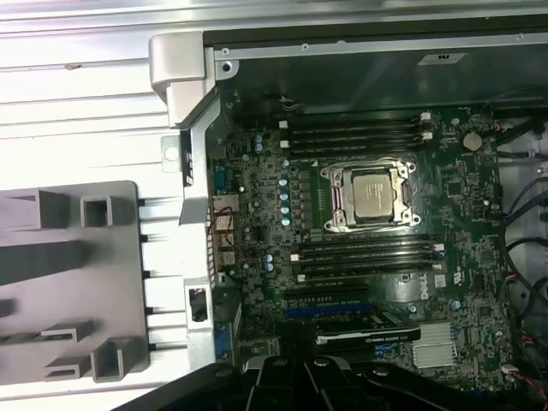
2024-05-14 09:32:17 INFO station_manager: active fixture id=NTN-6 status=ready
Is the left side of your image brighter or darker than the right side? Brighter
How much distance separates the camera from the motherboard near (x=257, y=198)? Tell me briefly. Approximately 14.1 inches.
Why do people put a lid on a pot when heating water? The lid traps heat and steam, so the water boils faster.
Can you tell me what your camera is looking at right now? An open computer case with a green motherboard inside, next to a grey fixture plate on a ribbed pale surface, with the dark gripper at the bottom edge.
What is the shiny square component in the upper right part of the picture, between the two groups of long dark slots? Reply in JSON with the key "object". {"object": "processor"}
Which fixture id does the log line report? NTN-6
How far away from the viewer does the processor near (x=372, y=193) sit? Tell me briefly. 13.9 inches or so.
